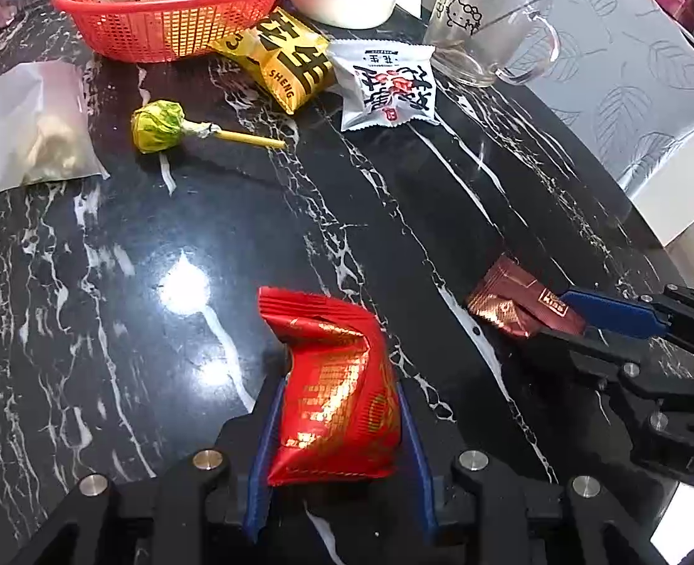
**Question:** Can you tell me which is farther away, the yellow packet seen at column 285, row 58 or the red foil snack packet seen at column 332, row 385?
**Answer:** the yellow packet

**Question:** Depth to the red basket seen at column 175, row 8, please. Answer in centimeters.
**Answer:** 15.1 cm

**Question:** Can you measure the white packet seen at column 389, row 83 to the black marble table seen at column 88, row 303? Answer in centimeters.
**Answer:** 18.8 cm

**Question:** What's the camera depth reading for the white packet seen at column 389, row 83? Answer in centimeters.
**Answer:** 19.8 cm

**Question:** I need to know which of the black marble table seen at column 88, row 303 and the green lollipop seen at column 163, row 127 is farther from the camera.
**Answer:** the green lollipop

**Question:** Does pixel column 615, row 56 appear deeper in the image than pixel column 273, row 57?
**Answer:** yes

